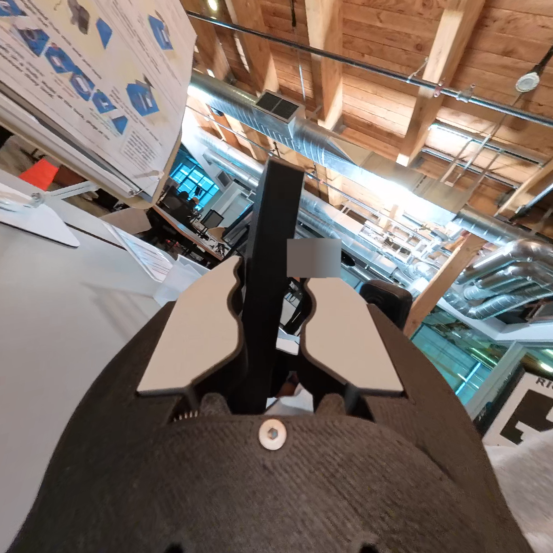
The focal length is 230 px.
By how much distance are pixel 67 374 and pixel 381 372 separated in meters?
0.26

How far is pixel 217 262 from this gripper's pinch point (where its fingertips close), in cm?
310.5

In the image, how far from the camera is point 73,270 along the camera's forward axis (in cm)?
35.2

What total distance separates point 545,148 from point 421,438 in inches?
135.96

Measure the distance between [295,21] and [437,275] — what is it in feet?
11.44

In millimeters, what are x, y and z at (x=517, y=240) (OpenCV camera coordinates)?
(2144, -322, 2064)

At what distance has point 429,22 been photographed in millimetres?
1979

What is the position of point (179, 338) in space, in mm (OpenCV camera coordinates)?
(-32, 21, 78)

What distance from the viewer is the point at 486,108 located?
2.19 m

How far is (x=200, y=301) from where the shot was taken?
0.09m

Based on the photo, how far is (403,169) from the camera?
2.60 meters

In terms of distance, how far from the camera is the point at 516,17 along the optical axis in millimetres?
1656

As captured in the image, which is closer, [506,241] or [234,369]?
[234,369]

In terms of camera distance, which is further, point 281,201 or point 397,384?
point 281,201

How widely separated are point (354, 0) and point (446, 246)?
10.619 feet

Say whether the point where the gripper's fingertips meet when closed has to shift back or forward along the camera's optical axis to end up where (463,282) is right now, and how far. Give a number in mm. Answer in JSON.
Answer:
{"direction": "forward", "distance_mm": 2780}

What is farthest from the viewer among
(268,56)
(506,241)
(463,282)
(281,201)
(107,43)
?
(268,56)

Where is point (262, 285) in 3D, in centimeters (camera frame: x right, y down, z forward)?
(-0.7, 0.4, 11.6)

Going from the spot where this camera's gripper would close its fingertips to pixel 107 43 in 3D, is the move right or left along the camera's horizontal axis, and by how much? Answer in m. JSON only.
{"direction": "left", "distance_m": 0.249}

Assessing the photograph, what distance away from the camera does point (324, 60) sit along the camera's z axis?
2.56m

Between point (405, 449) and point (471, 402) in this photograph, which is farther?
point (471, 402)

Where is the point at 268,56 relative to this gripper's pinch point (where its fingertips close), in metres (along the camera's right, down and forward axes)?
(-0.114, -3.190, 3.234)

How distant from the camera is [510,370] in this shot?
309.2 cm

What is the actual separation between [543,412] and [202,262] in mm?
3372

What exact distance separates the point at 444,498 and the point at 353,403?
2.5 centimetres

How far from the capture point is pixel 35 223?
1.261ft

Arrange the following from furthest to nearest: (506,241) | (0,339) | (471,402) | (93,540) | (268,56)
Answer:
(268,56) → (471,402) → (506,241) → (0,339) → (93,540)
